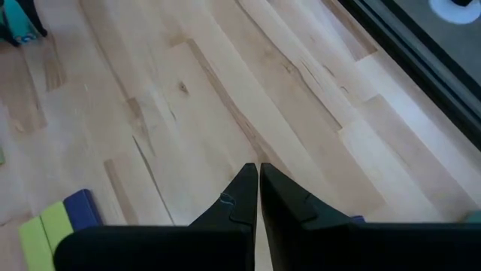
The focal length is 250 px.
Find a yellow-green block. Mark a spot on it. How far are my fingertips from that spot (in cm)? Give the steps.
Where the fingertips would meet: at (262, 176), depth ≈ 10.9 cm
Yellow-green block: at (37, 252), depth ≈ 24.6 cm
Forward = object depth - fingertip depth = 24.6 - 10.9 = 13.7 cm
Right of the fingertips ≈ -21.5 cm
Down from the fingertips ≈ 10.2 cm
Distance = sqrt(forward^2 + right^2 + down^2) = sqrt(13.7^2 + (-21.5)^2 + 10.2^2) = 27.5 cm
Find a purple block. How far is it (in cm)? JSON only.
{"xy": [84, 217], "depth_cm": 25.8}
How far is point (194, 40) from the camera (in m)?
0.352
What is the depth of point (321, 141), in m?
0.301
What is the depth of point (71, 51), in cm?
34.5
